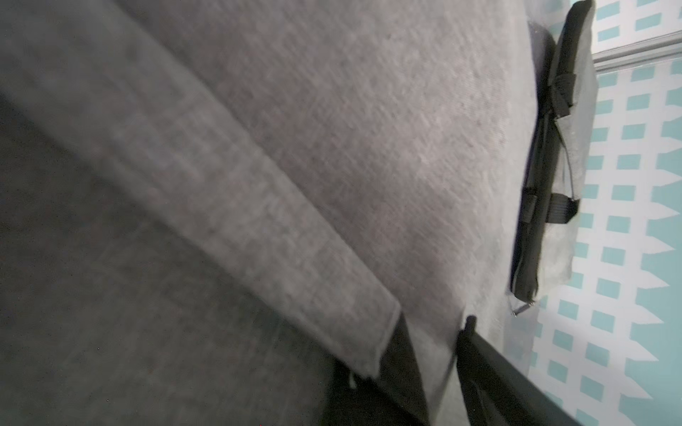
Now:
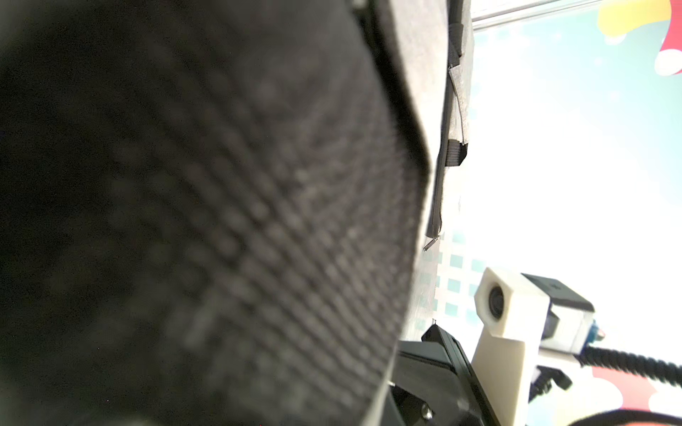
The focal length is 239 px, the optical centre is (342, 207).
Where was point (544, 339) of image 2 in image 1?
out of view
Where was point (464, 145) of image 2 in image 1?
[574, 201]
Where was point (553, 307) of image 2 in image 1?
out of view
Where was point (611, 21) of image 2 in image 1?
out of view
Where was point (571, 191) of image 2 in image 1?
out of view
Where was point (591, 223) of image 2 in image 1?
out of view
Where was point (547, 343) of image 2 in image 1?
out of view
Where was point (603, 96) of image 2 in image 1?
out of view
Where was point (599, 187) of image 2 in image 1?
out of view
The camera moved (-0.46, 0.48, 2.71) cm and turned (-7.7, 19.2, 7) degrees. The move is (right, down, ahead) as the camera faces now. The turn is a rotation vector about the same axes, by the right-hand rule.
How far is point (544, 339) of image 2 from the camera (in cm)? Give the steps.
In image 1: out of view, so can't triangulate
Estimated depth ~ 13.0 cm
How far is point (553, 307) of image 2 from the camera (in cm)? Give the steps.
In image 1: out of view, so can't triangulate
Estimated depth ~ 12.5 cm
